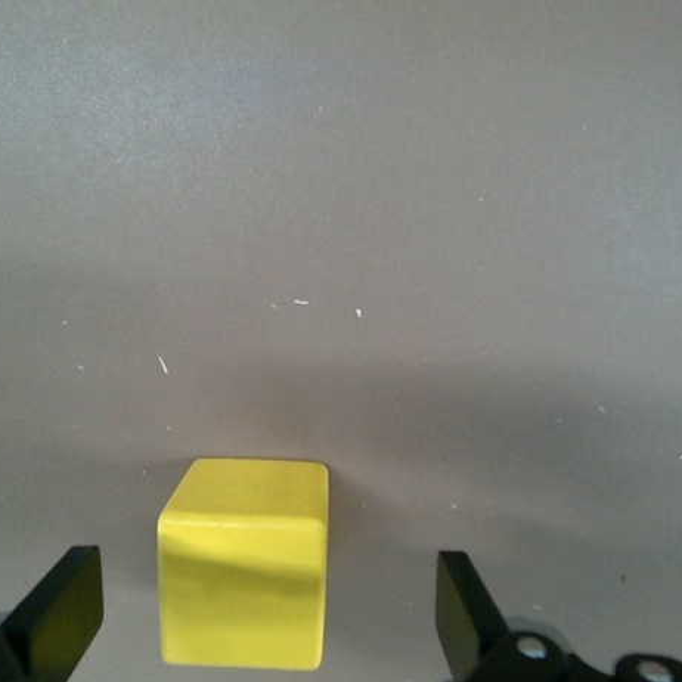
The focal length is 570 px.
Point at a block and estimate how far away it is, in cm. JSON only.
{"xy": [244, 523], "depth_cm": 16.8}
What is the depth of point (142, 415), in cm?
21.1
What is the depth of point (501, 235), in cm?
19.6
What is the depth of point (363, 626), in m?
0.225
